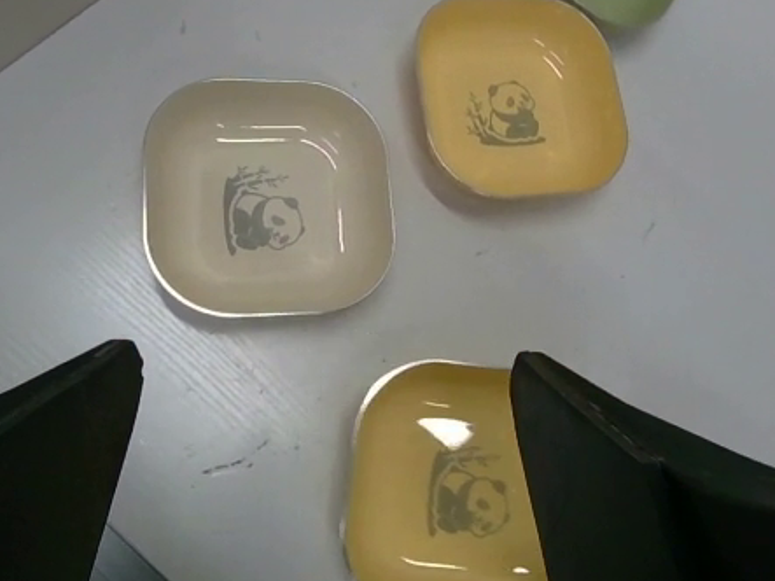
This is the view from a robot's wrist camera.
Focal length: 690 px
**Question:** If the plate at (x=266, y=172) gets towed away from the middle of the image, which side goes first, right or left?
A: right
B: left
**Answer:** B: left

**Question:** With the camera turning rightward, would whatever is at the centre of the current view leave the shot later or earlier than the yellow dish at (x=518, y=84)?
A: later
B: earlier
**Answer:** B: earlier

